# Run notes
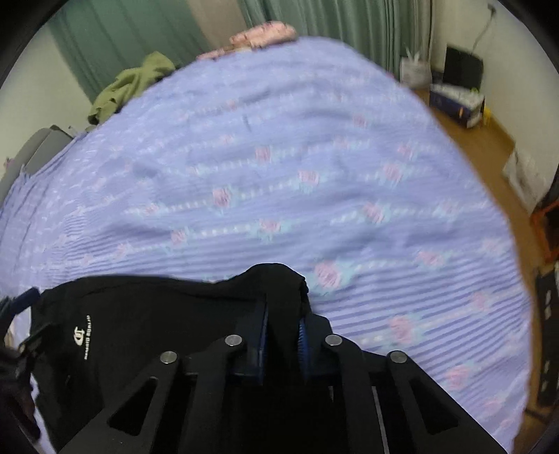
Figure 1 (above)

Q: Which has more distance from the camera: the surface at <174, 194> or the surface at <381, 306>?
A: The surface at <174, 194>.
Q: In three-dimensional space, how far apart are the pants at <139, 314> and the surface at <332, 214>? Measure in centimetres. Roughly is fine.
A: 19 cm.
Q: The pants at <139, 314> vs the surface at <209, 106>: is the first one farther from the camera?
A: No.
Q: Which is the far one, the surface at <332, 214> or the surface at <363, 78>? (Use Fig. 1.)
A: The surface at <363, 78>.
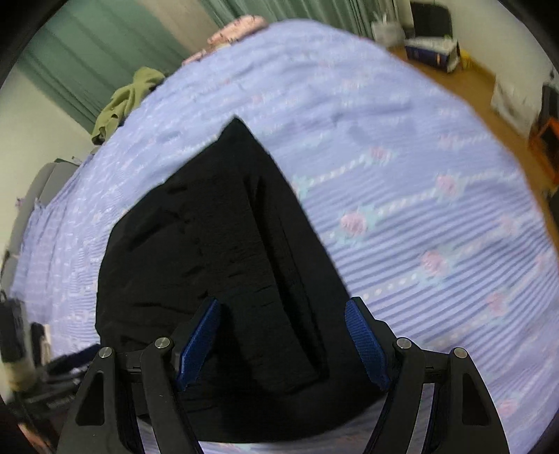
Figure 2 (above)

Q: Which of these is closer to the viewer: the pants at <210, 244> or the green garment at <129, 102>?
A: The pants.
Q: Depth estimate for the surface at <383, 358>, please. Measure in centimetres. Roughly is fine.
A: 6 cm.
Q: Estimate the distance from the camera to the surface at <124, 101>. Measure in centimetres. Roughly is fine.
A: 71 cm.
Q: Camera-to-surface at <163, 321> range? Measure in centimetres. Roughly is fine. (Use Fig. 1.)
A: 15 cm.
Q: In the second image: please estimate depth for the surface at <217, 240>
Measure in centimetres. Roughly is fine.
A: 16 cm.
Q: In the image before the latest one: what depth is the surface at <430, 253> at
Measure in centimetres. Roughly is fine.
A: 15 cm.
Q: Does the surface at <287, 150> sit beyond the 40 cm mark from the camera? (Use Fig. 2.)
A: No.
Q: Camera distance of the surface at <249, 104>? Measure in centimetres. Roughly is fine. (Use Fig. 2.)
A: 27 cm.
